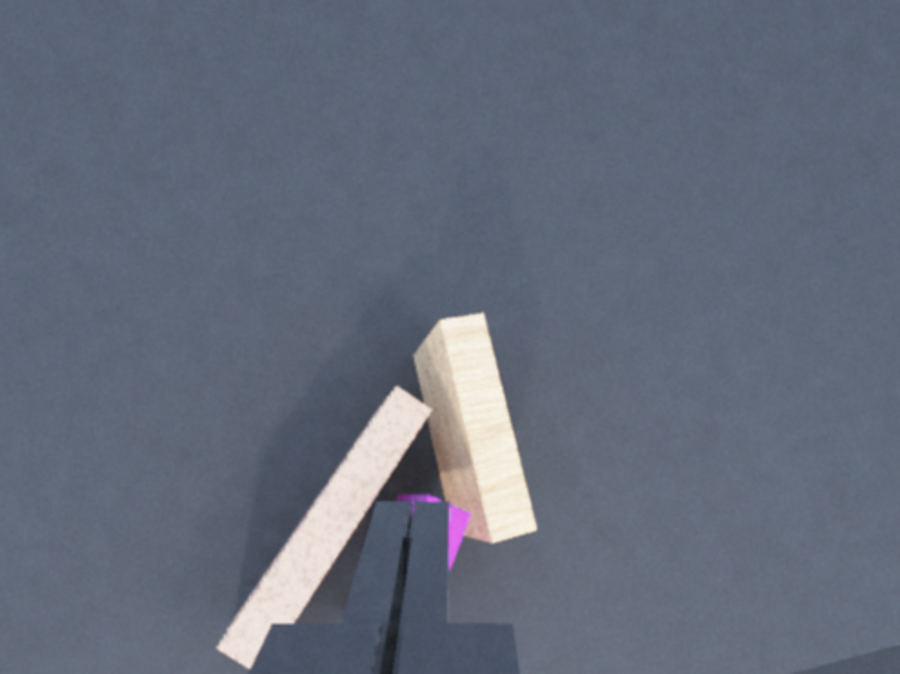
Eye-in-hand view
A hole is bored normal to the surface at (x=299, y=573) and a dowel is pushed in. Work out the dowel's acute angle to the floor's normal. ~0 deg
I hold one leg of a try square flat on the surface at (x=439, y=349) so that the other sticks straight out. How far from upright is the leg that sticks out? ~89 deg
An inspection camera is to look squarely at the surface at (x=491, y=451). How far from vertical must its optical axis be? ~0 deg
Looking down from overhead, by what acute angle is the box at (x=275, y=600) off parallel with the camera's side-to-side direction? ~57 deg
